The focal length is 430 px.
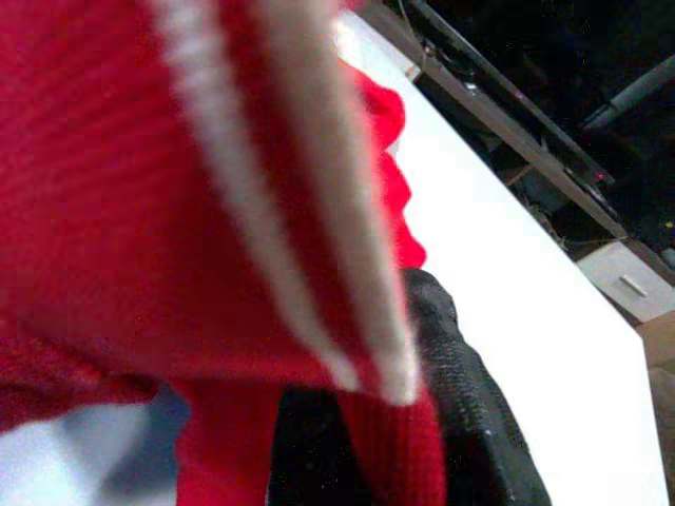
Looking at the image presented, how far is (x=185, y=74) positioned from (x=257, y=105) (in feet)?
0.040

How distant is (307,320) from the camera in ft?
0.197

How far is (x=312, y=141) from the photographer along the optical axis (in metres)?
0.060

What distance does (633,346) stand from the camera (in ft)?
2.027

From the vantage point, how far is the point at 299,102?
0.060m

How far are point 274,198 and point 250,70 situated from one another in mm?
20

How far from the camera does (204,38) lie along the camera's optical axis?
6.1 centimetres

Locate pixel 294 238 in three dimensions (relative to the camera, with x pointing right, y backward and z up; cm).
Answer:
(-0.6, -6.1, 0.2)

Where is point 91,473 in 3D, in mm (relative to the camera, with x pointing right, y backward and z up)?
(-79, -136, -72)

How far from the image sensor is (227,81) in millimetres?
65

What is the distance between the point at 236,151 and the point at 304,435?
4.4 centimetres

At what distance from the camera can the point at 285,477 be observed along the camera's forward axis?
5.9 centimetres

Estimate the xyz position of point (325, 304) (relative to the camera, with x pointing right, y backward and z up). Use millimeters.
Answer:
(-2, -59, -7)

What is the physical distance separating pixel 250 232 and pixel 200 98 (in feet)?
0.075

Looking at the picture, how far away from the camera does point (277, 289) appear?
60 millimetres

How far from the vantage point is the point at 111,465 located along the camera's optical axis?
0.140 metres

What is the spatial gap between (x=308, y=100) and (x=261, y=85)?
1.1cm
